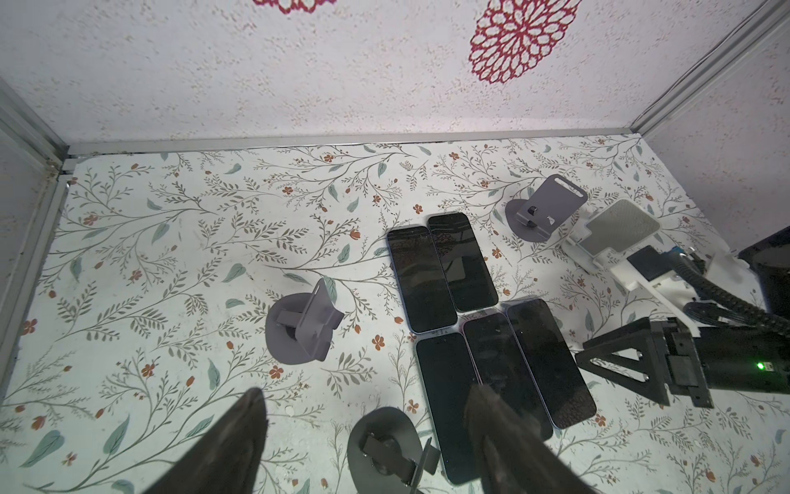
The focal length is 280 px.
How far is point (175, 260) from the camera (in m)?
0.365
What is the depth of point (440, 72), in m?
0.475
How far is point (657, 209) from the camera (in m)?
0.545
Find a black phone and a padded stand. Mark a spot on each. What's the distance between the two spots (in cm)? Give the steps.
Black phone: at (429, 307), depth: about 38.0 cm
Padded stand: at (303, 320), depth: about 25.1 cm
Gap in the image plane: about 14.3 cm
Depth gap = 38.0 - 25.1 = 12.9 cm
Total distance = sqrt(gap in the image plane^2 + depth gap^2) = sqrt(14.3^2 + 12.9^2) = 19.3 cm
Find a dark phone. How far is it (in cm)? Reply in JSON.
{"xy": [569, 402], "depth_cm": 35.4}
